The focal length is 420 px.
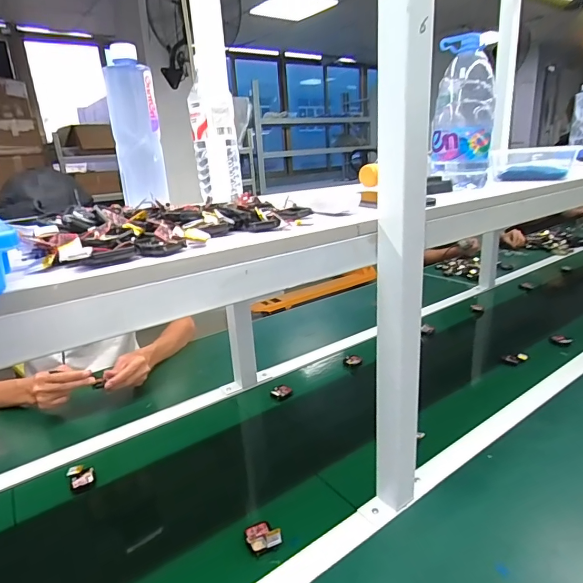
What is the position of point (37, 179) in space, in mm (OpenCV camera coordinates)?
(-506, -223, 839)

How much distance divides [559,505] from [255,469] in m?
0.63

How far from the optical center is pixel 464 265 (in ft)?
5.08

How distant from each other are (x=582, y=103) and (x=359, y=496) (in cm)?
127.9

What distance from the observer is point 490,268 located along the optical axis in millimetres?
1327

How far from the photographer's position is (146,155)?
1.906ft

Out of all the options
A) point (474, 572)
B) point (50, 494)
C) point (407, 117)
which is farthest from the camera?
point (50, 494)

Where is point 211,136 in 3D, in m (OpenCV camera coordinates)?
(-0.117, -0.228, 0.619)

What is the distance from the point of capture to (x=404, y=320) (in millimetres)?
508

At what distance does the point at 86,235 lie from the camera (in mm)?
370

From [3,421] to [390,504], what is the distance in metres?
0.80

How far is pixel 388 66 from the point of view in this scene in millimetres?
437

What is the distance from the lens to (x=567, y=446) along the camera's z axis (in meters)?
0.70

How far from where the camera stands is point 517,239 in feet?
5.53

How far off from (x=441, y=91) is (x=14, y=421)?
3.448 feet

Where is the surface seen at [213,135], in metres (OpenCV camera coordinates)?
(-0.115, -0.229, 0.619)

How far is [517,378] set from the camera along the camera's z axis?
1.30 m

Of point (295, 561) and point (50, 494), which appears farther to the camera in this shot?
point (50, 494)

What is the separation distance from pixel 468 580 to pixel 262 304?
2415 millimetres

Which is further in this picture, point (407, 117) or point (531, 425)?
point (531, 425)

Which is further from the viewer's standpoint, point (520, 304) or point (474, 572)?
point (520, 304)

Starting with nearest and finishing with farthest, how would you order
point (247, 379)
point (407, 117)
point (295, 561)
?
point (407, 117) < point (295, 561) < point (247, 379)

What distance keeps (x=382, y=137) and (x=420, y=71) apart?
0.236 feet
